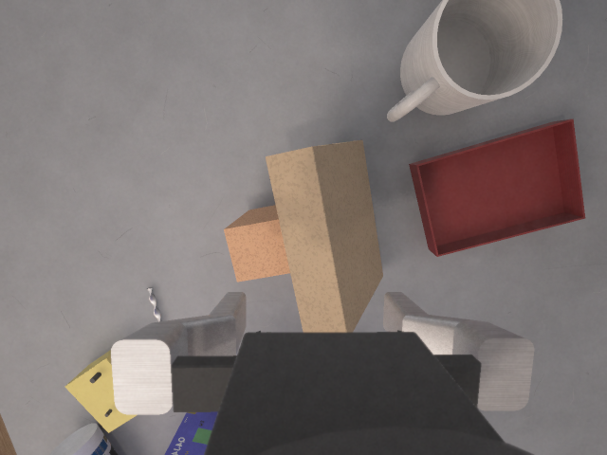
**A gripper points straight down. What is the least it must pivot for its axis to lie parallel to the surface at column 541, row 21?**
Around 0°.

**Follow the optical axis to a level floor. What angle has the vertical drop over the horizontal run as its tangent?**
Around 77°.

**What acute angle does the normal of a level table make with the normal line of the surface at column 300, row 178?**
Around 23°.

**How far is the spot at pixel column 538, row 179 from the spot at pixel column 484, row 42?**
Around 14 centimetres.

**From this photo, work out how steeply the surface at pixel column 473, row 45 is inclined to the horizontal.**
Around 0°.

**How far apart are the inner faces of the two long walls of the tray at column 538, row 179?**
Around 9 centimetres.

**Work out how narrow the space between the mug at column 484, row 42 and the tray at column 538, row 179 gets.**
Around 4 centimetres.

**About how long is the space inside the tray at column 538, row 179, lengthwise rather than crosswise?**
Around 14 centimetres.

